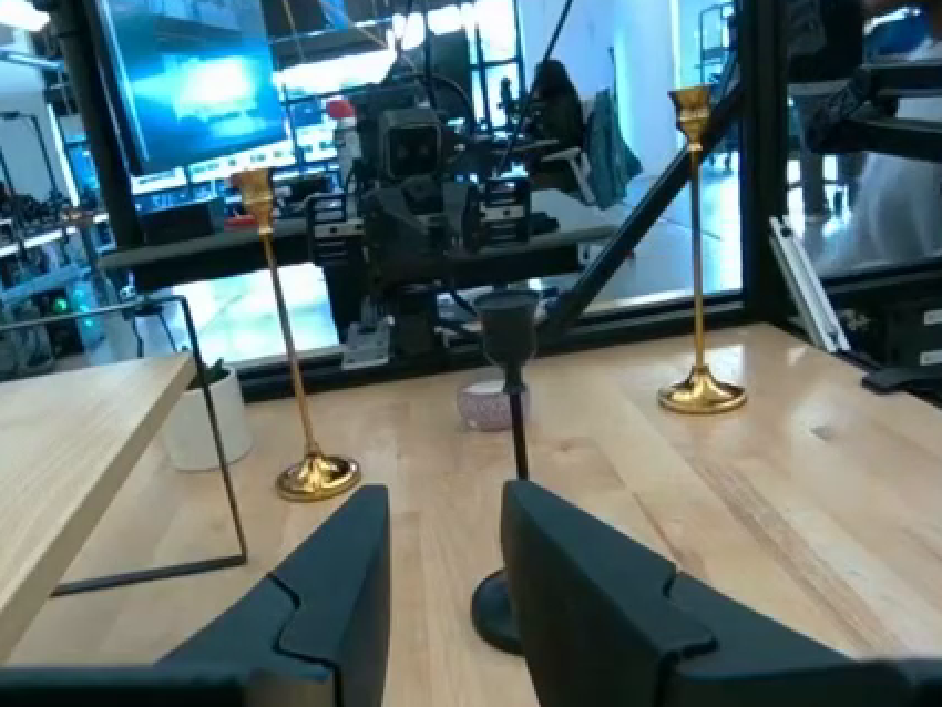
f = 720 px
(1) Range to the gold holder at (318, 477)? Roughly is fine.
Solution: 55 centimeters.
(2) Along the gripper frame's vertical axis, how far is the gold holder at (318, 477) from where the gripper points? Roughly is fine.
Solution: Down by 20 centimeters.
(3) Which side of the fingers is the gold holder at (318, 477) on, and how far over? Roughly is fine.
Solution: Left by 5 centimeters.
